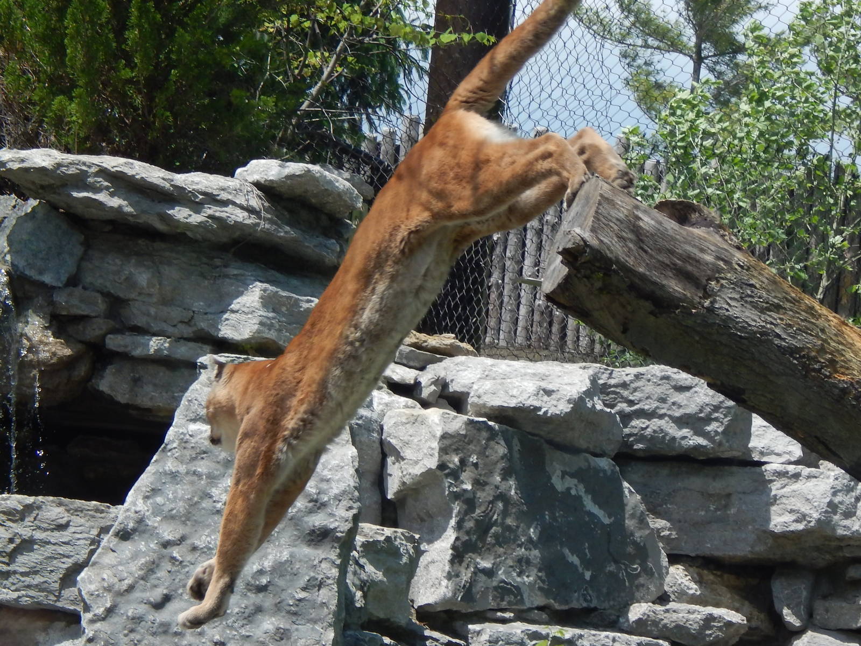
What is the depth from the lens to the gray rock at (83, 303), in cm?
945.0
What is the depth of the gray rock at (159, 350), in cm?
940.0
